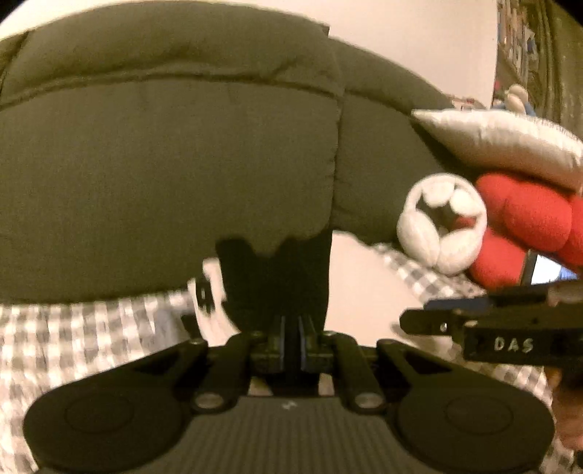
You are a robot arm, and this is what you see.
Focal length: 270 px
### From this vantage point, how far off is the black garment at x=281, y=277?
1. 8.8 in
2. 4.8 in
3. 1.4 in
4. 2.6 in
1.

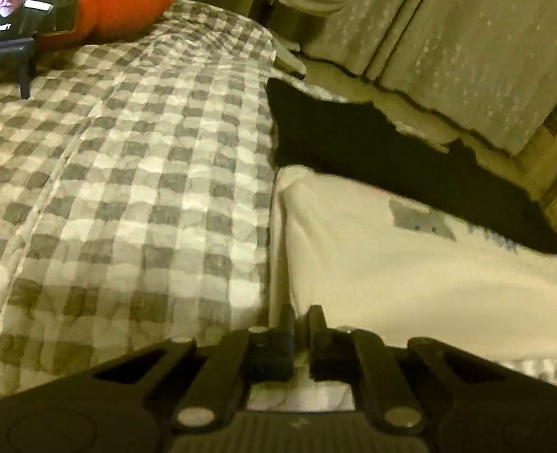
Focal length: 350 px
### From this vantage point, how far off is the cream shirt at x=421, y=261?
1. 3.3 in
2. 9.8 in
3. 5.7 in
2.

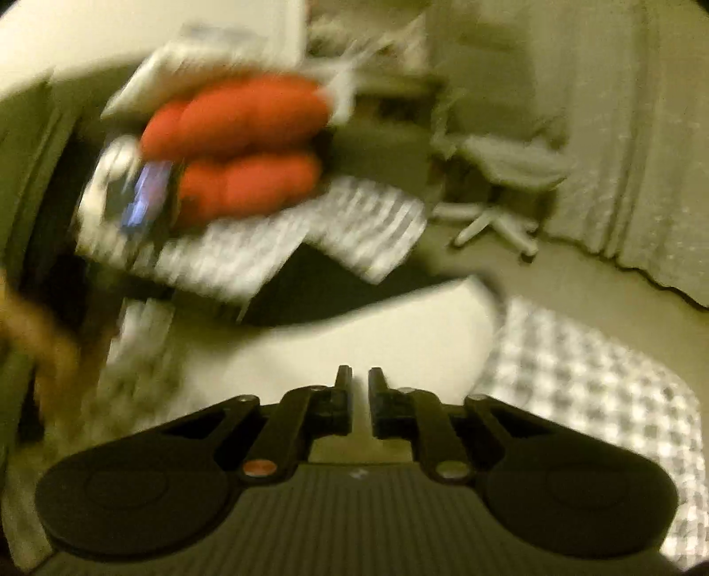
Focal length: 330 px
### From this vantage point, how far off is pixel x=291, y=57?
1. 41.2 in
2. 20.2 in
1.

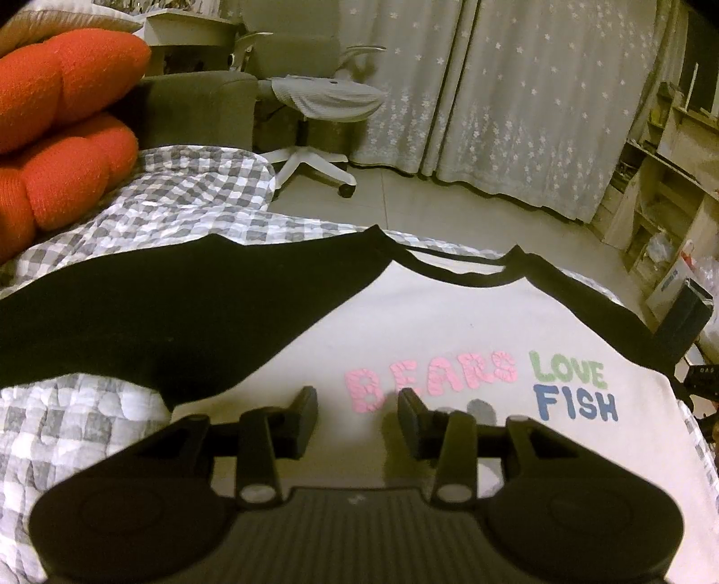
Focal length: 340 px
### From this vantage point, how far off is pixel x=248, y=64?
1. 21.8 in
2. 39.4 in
2.

